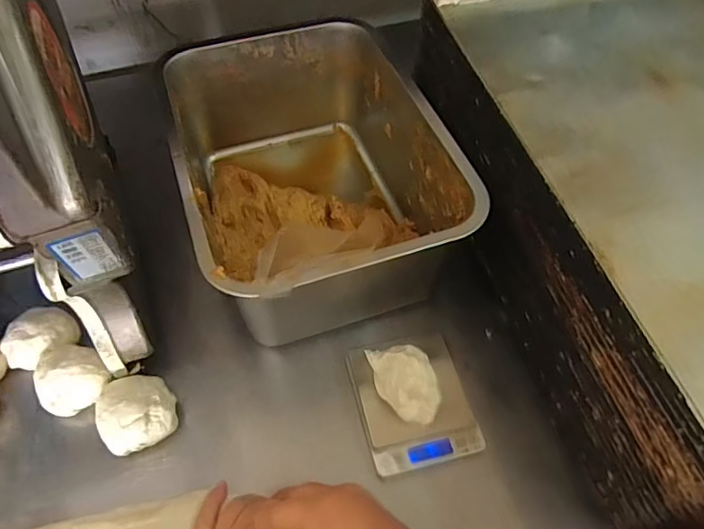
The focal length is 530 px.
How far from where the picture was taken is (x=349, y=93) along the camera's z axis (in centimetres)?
68.7

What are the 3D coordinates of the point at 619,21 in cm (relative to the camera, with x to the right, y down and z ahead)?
(31.4, -28.5, 61.7)

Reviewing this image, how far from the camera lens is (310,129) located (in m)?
0.734

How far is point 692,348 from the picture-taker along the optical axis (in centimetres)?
38.1

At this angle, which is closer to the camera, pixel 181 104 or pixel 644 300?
pixel 644 300

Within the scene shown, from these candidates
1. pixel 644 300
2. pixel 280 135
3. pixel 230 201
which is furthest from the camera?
pixel 280 135

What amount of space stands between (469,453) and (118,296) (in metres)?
0.347

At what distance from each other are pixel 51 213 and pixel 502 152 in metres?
0.376

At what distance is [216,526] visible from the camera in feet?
1.352

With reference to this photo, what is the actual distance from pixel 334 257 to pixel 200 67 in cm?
33.3

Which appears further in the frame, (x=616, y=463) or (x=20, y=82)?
(x=616, y=463)

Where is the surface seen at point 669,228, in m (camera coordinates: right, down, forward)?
(0.276, -0.031, 0.459)

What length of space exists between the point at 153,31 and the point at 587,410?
777 mm

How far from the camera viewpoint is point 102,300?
1.488 feet

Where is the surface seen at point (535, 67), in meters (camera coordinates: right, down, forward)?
(0.198, -0.213, 0.569)

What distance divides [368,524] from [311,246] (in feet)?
0.657

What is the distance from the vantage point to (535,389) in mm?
529

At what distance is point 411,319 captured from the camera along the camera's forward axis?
1.879ft

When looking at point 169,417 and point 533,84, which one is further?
point 533,84

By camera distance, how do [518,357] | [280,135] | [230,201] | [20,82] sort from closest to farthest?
[20,82] → [518,357] → [230,201] → [280,135]

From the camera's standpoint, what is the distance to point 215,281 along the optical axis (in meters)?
0.412

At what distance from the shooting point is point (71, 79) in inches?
15.18

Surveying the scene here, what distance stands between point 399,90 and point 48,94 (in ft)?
1.192
